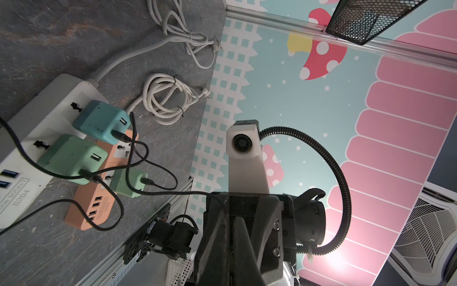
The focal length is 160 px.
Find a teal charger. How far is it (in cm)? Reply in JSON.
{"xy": [100, 118], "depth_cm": 19.2}
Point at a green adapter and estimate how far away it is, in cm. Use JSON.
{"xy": [73, 154], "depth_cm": 17.0}
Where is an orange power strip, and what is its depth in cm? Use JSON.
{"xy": [96, 200], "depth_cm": 25.7}
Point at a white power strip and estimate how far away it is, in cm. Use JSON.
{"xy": [45, 119], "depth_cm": 16.6}
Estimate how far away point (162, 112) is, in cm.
37.8
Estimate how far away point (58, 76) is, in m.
0.19
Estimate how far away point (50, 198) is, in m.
0.22
